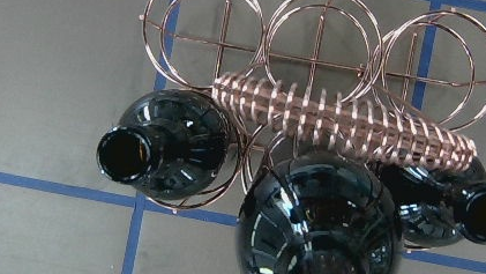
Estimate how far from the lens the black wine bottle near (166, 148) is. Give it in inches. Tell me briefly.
Estimated at 10.4 inches.
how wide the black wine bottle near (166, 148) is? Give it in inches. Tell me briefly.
About 2.7 inches across.
